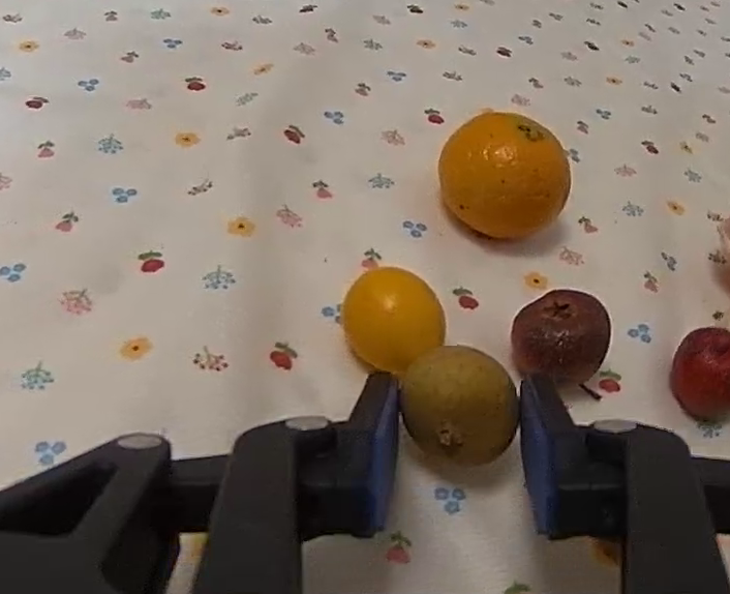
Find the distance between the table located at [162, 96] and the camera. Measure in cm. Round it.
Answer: Approximately 25 cm.
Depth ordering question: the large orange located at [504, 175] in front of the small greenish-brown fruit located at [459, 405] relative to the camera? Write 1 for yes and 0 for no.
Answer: 0
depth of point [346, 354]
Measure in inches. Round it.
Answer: Approximately 8 in.
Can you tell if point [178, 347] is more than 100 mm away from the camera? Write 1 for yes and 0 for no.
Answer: 1
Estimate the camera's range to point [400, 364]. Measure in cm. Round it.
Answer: Approximately 18 cm.
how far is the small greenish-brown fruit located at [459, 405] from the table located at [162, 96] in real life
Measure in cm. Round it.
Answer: Approximately 16 cm.
